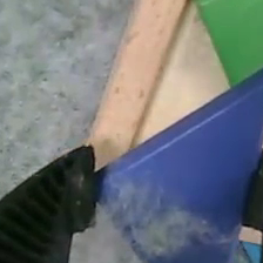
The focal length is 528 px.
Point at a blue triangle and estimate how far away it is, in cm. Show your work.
Pixel: (197, 181)
Edge pixels: (108, 167), (244, 204)
Span in pixels = √((244 - 108)² + (204 - 167)²) = 141 px
Actual span ≈ 3.4 cm
Depth = focal length · actual span / span in pixels = 528 · 3.4 / 141 = 12.7 cm
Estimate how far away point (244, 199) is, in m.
0.13
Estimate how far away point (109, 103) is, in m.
0.13
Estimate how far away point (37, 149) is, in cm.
14.3
